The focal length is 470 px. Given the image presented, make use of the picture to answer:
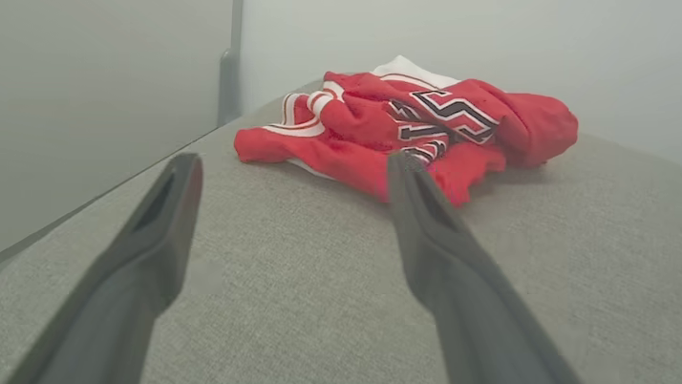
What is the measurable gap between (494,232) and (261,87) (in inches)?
28.31

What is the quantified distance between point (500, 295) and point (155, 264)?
55mm

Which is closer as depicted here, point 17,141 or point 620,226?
point 620,226

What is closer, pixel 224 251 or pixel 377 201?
pixel 224 251

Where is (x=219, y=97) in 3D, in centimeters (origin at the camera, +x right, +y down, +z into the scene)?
(-25.5, -19.4, 94.2)

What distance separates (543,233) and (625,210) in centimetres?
8.8

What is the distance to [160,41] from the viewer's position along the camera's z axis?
72.7cm

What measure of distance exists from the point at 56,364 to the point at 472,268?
0.060 meters

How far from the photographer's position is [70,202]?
69.8 centimetres

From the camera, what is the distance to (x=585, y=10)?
0.617m

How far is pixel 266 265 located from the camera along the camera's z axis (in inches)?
11.69

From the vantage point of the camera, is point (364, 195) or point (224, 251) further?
point (364, 195)

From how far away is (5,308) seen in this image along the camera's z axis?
265 millimetres

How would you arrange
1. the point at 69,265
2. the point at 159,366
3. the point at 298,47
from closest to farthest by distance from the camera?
the point at 159,366 < the point at 69,265 < the point at 298,47

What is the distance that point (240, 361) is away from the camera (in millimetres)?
250

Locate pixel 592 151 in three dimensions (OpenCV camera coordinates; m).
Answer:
(0.244, -0.040, 0.469)

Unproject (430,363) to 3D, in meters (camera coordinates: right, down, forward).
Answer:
(0.045, 0.088, 0.257)

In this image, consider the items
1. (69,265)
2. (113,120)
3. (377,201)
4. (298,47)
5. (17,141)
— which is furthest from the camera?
(298,47)

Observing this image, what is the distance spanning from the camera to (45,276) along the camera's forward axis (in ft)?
0.937

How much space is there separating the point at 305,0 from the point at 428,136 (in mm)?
568

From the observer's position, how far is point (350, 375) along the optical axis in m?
0.249

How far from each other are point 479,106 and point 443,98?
0.026 metres

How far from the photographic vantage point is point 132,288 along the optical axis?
7.3 cm
